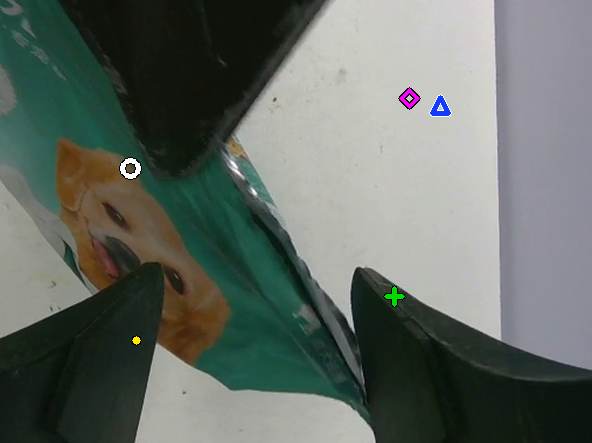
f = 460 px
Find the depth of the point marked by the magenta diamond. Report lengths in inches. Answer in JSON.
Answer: {"result_in": 23.5}
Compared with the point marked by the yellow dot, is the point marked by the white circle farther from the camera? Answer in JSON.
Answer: {"result": true}
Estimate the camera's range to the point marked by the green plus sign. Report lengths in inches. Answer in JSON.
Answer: {"result_in": 4.6}
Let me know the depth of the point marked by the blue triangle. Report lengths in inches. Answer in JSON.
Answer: {"result_in": 24.4}
